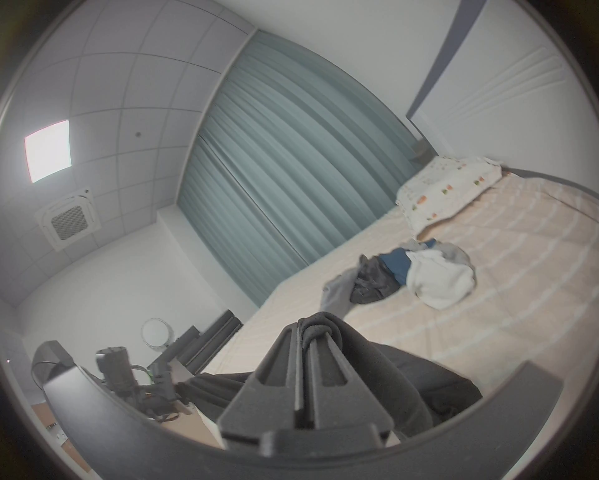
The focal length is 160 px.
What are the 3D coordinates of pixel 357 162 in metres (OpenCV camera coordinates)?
(0.537, -0.700, 1.342)

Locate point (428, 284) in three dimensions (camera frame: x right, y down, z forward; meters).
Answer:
(0.281, 0.095, 0.287)

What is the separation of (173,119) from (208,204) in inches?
54.84

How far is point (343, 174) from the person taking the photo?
1439mm

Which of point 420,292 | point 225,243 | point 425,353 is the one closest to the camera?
point 425,353

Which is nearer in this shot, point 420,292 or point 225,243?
point 420,292

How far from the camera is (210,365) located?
0.954 m

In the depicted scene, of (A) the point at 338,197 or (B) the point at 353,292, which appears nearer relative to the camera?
(B) the point at 353,292

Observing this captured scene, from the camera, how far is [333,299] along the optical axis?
0.523m

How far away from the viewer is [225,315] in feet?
8.262

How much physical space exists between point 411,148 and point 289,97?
126.6 centimetres

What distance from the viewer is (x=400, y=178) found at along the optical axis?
1240 mm

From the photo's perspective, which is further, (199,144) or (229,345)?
(199,144)

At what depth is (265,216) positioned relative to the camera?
79.40 inches

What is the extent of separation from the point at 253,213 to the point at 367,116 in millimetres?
1685

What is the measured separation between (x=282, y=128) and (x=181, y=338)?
311.6 centimetres

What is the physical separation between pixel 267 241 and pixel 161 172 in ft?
6.886

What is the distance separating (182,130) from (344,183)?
2341 mm

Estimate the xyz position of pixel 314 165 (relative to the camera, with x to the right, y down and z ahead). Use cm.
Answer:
(15.1, -74.0, 151.4)

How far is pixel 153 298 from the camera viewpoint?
2103mm

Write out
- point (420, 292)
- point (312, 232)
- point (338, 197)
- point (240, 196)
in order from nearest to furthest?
point (420, 292), point (338, 197), point (312, 232), point (240, 196)

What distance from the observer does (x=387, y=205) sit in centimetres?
137.5

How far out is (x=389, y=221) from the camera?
94.8cm
